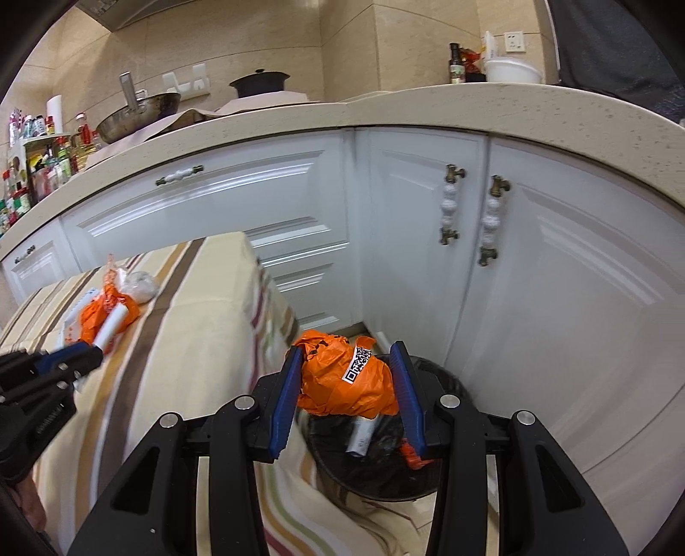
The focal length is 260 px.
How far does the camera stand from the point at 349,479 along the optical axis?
31.0cm

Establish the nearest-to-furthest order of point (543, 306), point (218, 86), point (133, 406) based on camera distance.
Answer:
point (133, 406), point (543, 306), point (218, 86)

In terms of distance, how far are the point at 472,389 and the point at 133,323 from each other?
0.541 metres

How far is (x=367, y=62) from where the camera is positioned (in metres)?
0.581

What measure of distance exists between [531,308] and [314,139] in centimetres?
56.7

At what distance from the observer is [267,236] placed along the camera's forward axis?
0.652 meters

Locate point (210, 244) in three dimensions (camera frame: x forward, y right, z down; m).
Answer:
(0.402, -0.230, -0.072)

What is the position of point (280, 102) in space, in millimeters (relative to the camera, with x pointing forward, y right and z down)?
(587, -183, -520)

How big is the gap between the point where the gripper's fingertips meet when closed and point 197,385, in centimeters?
13.2

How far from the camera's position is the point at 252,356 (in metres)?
0.247

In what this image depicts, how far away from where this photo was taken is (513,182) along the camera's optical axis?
0.250 meters

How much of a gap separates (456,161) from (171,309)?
0.418 meters

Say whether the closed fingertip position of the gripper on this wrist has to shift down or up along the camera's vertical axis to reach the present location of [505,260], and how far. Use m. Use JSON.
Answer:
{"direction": "up", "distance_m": 0.072}

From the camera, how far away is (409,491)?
0.990ft

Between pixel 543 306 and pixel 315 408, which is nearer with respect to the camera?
pixel 315 408

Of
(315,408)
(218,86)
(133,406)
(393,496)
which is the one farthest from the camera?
(218,86)

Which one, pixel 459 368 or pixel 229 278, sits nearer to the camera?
pixel 229 278

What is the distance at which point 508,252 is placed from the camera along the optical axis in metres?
0.289

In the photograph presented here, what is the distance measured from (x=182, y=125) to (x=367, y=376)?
0.685 metres

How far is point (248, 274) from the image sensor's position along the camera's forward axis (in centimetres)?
32.5

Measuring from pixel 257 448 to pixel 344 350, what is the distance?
2.40 inches

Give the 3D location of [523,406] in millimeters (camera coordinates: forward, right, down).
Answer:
(301, 269, 180)

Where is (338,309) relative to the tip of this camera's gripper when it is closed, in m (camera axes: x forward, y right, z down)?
(0.741, -0.027, 0.036)

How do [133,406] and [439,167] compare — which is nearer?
[133,406]

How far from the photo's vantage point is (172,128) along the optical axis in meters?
0.441

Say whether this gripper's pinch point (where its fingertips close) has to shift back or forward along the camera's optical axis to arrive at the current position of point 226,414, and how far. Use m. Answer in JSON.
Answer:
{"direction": "back", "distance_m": 0.062}

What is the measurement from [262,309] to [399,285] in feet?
1.200
